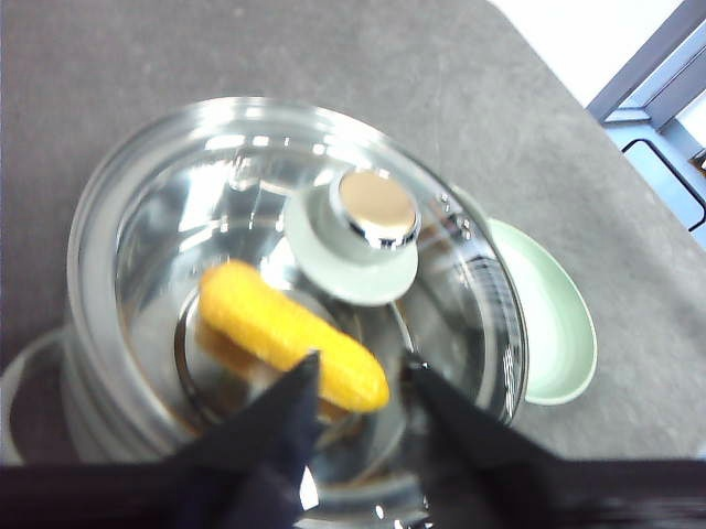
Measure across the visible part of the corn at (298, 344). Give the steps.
Actual span ≈ 13.4 cm
Edges: (202, 277), (384, 405)
Span in pixels = √((384 − 202)² + (405 − 277)²) = 223 px
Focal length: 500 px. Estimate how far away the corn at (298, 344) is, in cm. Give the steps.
Depth = focal length × actual span / span in pixels = 500 × 13.4 / 223 = 30.0 cm
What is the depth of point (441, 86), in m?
0.713
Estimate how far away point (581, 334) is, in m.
0.510
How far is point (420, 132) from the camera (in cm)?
62.8
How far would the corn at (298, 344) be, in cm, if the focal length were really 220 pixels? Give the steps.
Depth = focal length × actual span / span in pixels = 220 × 13.4 / 223 = 13.2 cm
